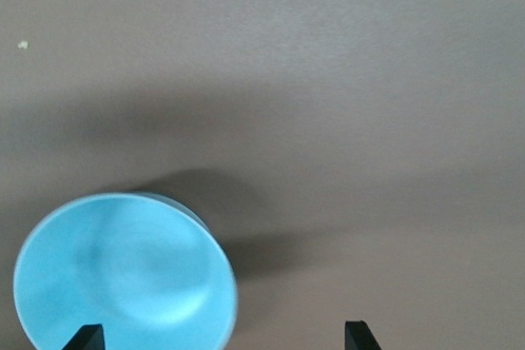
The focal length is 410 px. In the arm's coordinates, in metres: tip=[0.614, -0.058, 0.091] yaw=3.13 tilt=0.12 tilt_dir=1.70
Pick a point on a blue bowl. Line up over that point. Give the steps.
Blue bowl: at (129, 263)
Spot straight below the gripper: (231, 239)
Offset right in the picture ≈ -0.066 m
Offset up in the picture ≈ -0.014 m
Picture right, in the arm's axes = (cos(yaw), sin(yaw)) = (cos(3.13), sin(3.13)) = (-1.000, 0.012)
Picture up, in the arm's axes = (-sin(yaw), cos(yaw)) = (-0.012, -1.000)
Move = offset right · picture right + offset up · picture up = -0.066 · (-1.000, 0.012) + (-0.014) · (-0.012, -1.000) = (0.066, 0.013) m
Goal = tip + move = (0.614, -0.058) + (0.066, 0.013) = (0.680, -0.045) m
Length of the move = √(0.066² + 0.013²) = 0.067 m
Lined up already (within 0.02 m)? 0.067 ≥ 0.02, so no
